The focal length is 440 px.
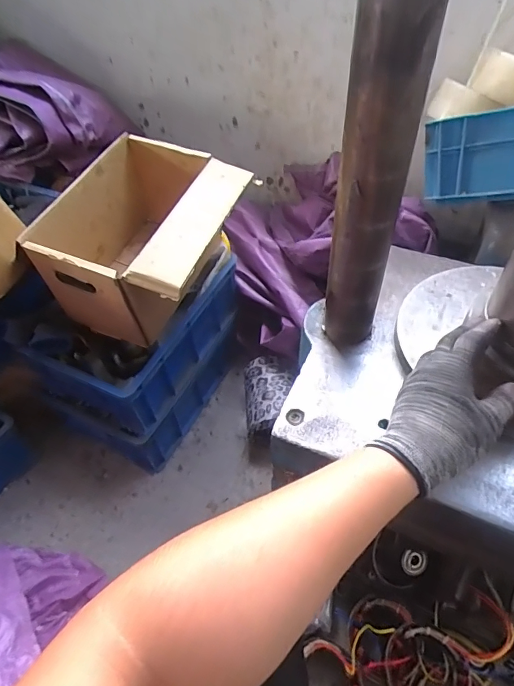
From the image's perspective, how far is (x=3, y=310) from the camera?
2.488 ft

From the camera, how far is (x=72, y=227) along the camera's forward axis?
0.761m

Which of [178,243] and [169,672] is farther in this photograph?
[178,243]

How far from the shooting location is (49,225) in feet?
2.336

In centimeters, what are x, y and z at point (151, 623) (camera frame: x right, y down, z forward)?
(-6.4, 17.1, 26.6)

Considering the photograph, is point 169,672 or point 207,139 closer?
point 169,672

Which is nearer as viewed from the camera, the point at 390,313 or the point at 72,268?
the point at 390,313

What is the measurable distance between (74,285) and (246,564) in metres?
0.583

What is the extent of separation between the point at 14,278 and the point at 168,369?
309 mm

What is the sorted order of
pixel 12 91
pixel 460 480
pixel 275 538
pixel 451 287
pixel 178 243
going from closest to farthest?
1. pixel 275 538
2. pixel 460 480
3. pixel 451 287
4. pixel 178 243
5. pixel 12 91

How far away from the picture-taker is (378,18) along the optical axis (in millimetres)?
312

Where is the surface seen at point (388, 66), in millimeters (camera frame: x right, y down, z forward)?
(101, -212, 334)

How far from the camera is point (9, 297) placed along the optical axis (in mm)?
763

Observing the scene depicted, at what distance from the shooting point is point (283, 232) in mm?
1070

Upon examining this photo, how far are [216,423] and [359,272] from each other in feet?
1.994

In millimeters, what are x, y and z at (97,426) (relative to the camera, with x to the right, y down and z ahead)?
(-361, 190, 991)

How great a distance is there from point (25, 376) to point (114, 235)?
367 mm

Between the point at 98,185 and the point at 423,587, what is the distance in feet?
2.944

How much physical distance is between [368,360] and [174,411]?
0.480 meters

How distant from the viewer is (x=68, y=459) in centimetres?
94.5

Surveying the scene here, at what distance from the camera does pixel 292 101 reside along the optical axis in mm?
980

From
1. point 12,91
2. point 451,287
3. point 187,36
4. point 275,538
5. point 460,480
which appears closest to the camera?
point 275,538

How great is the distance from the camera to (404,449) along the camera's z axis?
36.7 centimetres
